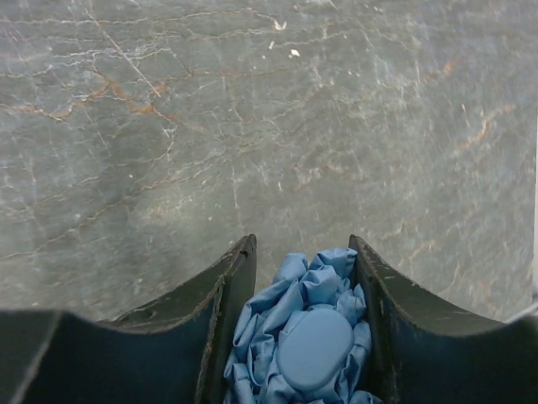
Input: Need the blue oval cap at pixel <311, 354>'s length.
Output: approximately 0.8 inches
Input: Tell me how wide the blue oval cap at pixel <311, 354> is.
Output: approximately 0.6 inches
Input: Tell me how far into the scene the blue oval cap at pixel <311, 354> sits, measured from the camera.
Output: approximately 3.5 inches
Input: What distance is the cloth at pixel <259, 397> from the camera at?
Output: approximately 3.4 inches
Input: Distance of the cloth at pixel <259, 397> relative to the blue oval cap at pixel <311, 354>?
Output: approximately 0.6 inches
